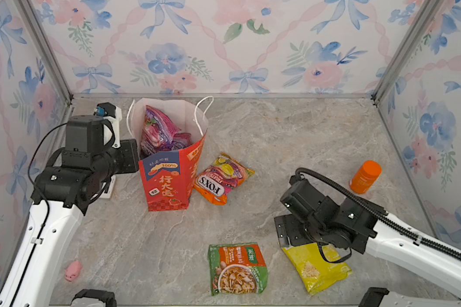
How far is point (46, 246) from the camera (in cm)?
43.9
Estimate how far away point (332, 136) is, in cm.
111.7
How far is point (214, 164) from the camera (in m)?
1.025
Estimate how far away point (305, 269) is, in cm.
81.6
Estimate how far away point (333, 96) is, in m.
1.255
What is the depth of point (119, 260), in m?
0.852
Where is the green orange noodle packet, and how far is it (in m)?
(235, 268), 0.833 m
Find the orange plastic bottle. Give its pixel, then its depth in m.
(362, 180), 0.928 m
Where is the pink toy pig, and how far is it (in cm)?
(72, 272), 81.5 cm
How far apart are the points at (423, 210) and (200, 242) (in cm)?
68.9
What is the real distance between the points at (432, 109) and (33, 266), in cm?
109.4
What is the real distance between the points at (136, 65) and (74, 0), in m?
0.285
